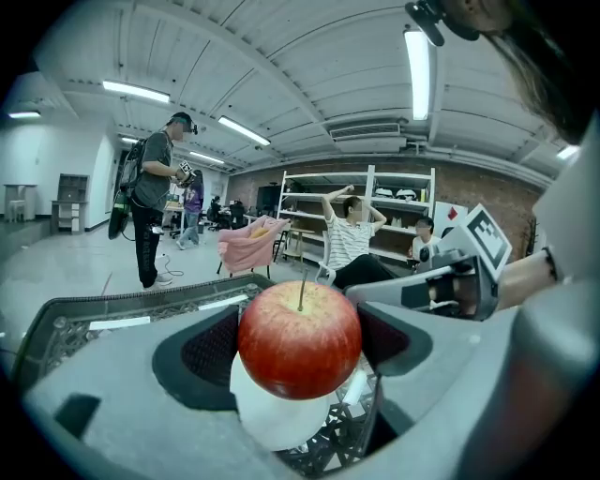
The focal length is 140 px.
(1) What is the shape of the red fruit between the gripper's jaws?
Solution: Round, roughly spherical
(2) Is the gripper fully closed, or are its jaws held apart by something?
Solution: The gripper is partly open, with its jaws held apart by an apple.
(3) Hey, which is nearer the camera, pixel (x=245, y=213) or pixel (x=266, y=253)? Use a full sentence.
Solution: Between pixel (x=245, y=213) and pixel (x=266, y=253), the one that comes first in depth is pixel (x=266, y=253).
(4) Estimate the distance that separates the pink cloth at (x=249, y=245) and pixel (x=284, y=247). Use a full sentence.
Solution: In the real scene, the pink cloth at (x=249, y=245) and pixel (x=284, y=247) are separated by 156 centimetres, point to point.
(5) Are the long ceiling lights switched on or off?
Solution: The ceiling lights are switched on.
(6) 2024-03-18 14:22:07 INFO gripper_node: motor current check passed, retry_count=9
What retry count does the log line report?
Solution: The log line reports a retry count of 9.
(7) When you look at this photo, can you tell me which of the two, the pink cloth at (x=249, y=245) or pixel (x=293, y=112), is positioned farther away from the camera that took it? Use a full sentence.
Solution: Out of the pink cloth at (x=249, y=245) and pixel (x=293, y=112), the one further from the camera is pixel (x=293, y=112).
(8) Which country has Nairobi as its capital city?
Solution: Nairobi is the capital city of Kenya.
